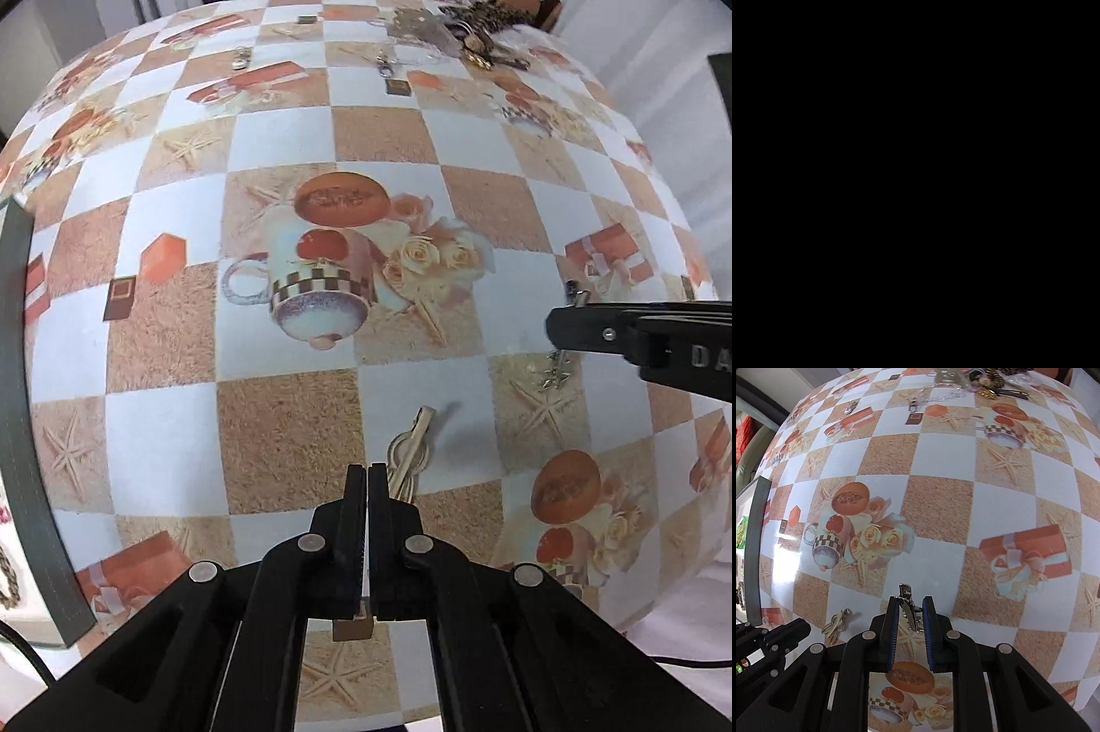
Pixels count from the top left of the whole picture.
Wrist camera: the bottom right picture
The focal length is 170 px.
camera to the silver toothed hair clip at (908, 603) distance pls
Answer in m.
0.121
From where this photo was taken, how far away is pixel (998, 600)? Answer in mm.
134
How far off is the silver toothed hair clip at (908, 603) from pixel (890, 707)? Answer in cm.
14.2
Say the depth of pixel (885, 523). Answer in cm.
16.5
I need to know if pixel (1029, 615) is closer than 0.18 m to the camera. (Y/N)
Y
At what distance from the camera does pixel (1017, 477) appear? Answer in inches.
5.6
